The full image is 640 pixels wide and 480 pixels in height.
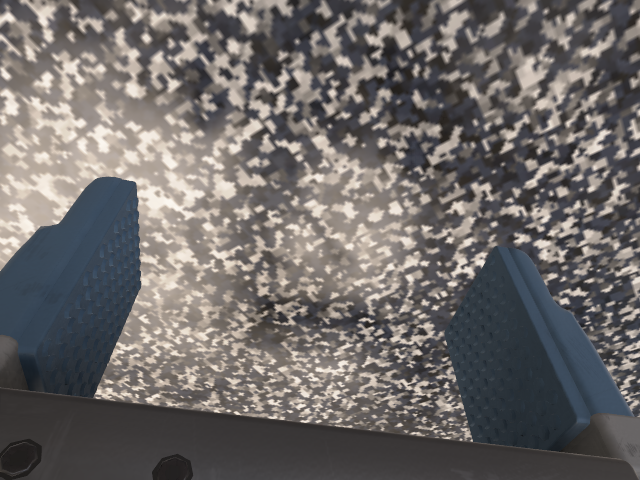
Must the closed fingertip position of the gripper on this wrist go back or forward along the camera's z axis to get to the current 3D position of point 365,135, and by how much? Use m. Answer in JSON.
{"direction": "forward", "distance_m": 0.026}

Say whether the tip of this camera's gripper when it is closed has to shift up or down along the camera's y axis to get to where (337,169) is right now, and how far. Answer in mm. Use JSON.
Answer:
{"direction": "up", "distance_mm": 33}

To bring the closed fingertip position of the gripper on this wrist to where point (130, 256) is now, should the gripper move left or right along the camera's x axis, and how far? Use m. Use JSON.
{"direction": "left", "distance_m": 0.046}

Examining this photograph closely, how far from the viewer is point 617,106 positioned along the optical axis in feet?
0.495

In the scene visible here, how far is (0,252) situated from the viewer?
191 mm

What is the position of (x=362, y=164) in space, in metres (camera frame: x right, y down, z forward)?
(0.015, -0.027, 0.164)

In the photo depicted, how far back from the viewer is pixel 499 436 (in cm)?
10.9

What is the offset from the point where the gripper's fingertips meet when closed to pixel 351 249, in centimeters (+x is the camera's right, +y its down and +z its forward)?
(1.6, -0.4, 5.8)

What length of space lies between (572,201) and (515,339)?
0.091m

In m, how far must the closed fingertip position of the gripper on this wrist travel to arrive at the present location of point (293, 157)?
0.049

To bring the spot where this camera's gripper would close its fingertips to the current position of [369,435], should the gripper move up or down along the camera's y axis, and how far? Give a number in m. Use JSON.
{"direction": "down", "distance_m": 0.021}

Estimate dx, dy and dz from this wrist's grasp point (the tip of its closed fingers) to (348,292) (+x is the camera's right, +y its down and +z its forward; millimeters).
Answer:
(15, 16, 73)

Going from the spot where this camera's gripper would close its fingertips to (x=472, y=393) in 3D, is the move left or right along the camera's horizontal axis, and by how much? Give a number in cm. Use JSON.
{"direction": "right", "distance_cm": 4.4}

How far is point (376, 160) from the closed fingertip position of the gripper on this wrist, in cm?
5.3

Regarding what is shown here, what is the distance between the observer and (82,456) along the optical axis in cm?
5.6

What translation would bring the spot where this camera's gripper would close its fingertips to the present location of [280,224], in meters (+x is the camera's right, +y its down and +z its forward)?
(-0.013, -0.014, 0.050)

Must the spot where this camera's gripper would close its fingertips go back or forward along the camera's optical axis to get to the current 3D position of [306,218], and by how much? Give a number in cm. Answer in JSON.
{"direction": "forward", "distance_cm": 4.8}

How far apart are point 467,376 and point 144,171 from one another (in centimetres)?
12.8

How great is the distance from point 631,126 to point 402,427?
0.656 feet

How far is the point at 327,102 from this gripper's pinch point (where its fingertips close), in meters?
0.056
